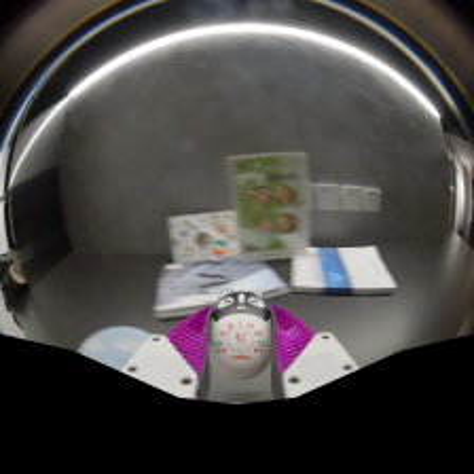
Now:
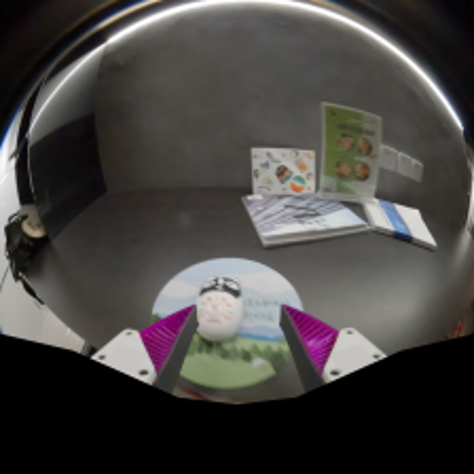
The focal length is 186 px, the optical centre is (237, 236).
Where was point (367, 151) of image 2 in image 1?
[289, 199]
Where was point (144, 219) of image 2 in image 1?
[89, 284]
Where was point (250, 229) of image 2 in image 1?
[157, 301]
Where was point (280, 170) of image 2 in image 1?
[199, 236]
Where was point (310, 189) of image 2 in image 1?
[233, 251]
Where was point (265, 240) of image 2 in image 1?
[157, 313]
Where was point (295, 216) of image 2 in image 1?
[201, 286]
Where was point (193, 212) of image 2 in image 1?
[122, 282]
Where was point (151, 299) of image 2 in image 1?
[79, 348]
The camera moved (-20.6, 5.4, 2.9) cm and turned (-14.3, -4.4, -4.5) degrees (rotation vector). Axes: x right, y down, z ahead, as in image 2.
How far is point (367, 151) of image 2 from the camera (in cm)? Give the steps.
In image 1: (289, 199)
Lens distortion: too large to triangulate
Estimated depth ≈ 42.0 cm
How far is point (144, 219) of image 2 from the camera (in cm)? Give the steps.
In image 1: (89, 284)
Lens distortion: too large to triangulate
Estimated depth ≈ 48.9 cm
